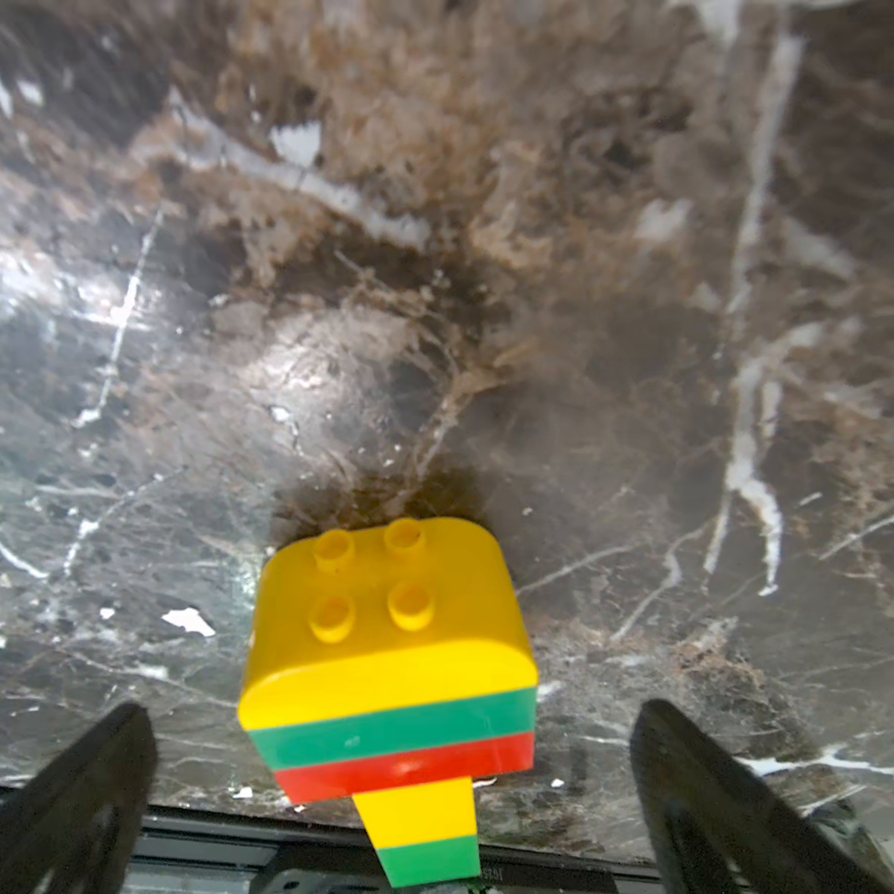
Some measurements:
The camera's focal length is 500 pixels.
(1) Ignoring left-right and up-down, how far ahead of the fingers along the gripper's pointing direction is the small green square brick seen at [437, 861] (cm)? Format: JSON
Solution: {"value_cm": 3.0}
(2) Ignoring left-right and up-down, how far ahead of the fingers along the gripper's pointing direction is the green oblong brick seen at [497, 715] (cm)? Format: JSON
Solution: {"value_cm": 1.1}
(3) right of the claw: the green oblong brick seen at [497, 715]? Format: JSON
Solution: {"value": true}
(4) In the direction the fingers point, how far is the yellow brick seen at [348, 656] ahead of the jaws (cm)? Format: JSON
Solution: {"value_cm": 0.7}
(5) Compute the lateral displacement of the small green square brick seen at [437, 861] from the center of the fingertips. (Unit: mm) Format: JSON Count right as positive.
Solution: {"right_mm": 14}
